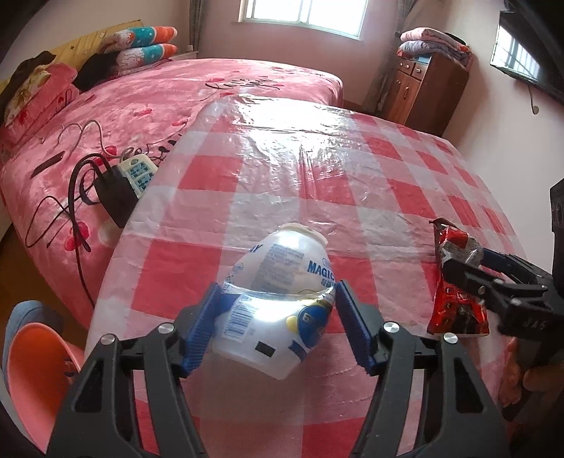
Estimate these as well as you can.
> More than 50 mm between the camera and point (x=102, y=317)? (Y/N)
Y
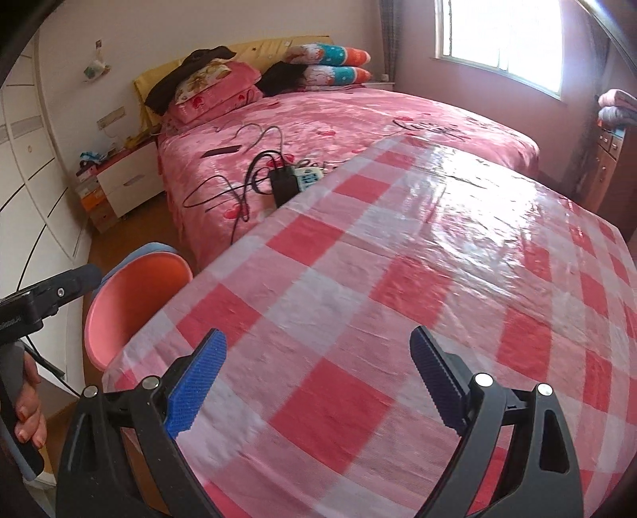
> More than 300 mm between the camera and point (x=501, y=297)? (Y/N)
N
